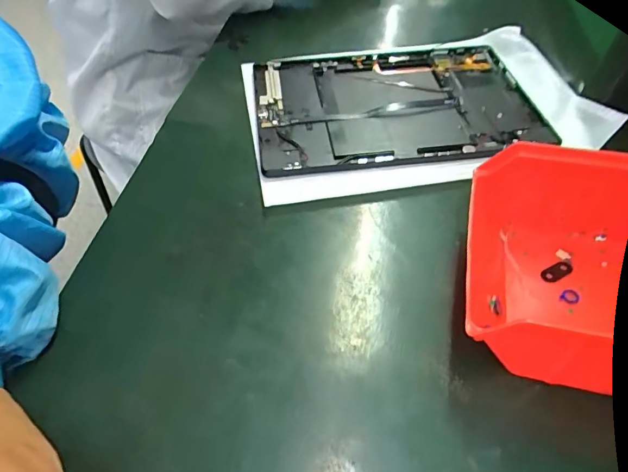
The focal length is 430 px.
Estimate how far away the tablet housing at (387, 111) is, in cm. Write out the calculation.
Opposite edges: (259, 161), (556, 134)
True size ≈ 26.3 cm
Size in the image = √((556 − 259)² + (161 − 134)²) = 298 px
Distance = focal length × true size / size in the image = 430 × 26.3 / 298 = 37.9 cm
